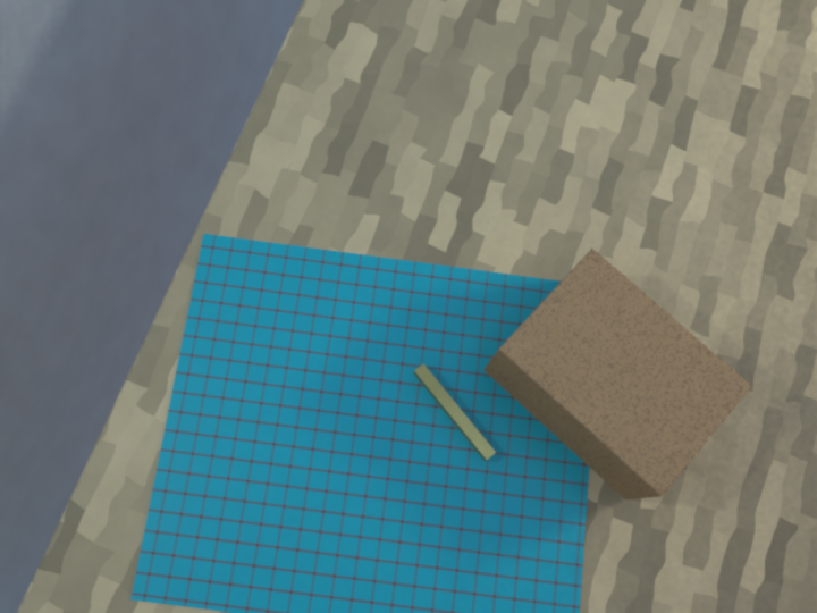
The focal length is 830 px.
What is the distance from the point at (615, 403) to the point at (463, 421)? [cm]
11.5 cm.
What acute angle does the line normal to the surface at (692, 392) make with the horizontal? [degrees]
90 deg.
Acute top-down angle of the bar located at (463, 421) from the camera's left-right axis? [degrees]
51 deg.
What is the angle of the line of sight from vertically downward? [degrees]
15 deg.
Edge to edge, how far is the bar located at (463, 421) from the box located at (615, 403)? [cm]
3.4 cm.
